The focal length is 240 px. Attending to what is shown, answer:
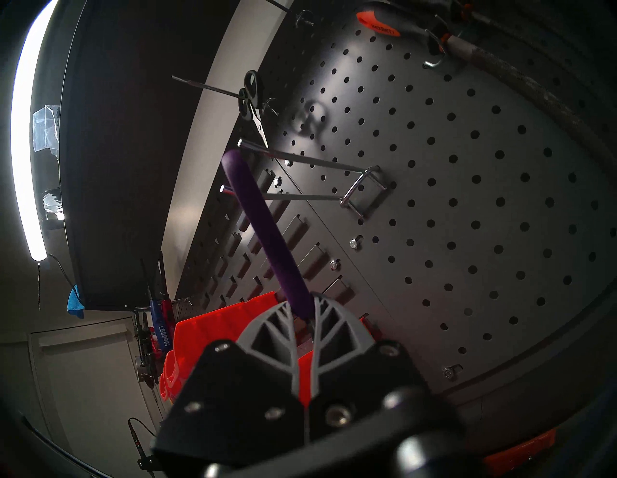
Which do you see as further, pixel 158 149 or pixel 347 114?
pixel 158 149

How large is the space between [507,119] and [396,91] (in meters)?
0.103

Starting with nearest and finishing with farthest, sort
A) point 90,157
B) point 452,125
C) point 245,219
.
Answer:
point 452,125, point 245,219, point 90,157

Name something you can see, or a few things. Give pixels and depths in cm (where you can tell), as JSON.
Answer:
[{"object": "purple handle", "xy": [268, 233]}, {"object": "double-prong hook", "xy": [355, 186], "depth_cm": 23.1}, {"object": "pegboard", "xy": [466, 199], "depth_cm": 17.6}]

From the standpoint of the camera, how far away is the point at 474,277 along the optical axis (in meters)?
0.175

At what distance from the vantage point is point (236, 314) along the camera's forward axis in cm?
29.4

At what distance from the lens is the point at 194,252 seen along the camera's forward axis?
596 mm

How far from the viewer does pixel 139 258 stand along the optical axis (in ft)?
2.614

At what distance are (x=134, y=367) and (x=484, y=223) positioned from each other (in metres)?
2.748

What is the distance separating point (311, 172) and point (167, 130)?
1.487 feet

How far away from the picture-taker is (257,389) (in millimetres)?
62

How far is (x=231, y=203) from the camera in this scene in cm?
44.3

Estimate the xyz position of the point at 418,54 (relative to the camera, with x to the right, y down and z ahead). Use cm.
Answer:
(10.6, -16.9, 18.8)

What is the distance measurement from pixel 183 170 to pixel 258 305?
0.540m

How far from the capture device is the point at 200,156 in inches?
22.42

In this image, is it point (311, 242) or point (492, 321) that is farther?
point (311, 242)

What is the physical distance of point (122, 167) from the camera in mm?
528

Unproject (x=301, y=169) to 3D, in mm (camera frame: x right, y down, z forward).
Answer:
(-4, -88, 307)
